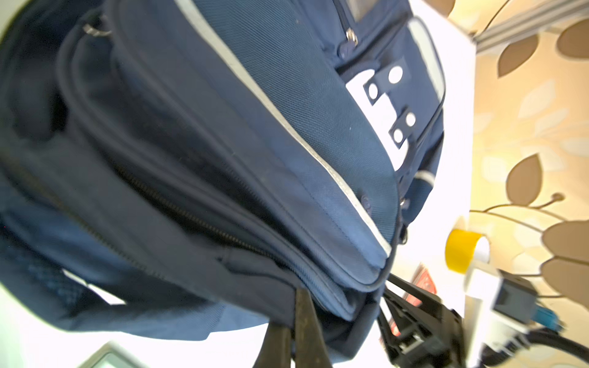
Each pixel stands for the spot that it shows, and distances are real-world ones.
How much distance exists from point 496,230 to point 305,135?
620 millimetres

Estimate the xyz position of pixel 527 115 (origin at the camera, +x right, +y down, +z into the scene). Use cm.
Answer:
(53.0, -14.4, 46.4)

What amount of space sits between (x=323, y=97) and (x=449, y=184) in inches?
16.81

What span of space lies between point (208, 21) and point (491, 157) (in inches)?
26.53

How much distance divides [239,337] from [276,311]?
198 mm

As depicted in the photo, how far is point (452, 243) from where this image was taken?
439mm

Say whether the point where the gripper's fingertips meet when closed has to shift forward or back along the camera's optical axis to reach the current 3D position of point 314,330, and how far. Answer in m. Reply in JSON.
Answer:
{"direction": "back", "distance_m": 0.026}

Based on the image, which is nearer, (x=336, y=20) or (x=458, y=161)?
(x=336, y=20)

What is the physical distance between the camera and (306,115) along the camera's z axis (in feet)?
0.500

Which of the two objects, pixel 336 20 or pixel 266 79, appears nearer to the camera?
pixel 266 79

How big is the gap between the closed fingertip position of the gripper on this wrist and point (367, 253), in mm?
81

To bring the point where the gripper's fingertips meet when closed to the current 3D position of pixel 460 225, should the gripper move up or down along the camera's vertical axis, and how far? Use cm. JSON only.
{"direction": "down", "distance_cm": 4.3}

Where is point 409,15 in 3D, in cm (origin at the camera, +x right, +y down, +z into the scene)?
(15.1, -20.4, 26.7)

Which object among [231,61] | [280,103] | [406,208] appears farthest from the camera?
[406,208]

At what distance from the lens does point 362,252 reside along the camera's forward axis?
0.499ft

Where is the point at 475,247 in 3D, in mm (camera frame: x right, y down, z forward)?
(361, 121, 409)

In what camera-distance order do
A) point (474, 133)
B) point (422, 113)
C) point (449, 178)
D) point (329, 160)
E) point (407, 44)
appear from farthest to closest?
point (474, 133), point (449, 178), point (422, 113), point (407, 44), point (329, 160)

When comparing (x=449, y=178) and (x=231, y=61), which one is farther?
(x=449, y=178)

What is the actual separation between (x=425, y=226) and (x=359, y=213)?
13.26 inches

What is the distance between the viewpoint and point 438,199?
42.6 cm

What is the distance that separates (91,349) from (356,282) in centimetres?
22.3

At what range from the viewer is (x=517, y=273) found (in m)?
0.472

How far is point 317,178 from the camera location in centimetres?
13.4

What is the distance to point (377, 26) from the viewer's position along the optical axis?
0.242 metres

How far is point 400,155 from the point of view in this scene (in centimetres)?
29.5

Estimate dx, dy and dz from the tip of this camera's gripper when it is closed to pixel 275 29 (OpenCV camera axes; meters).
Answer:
(-0.013, -0.148, 0.044)

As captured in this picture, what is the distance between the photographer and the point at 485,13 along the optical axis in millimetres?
447
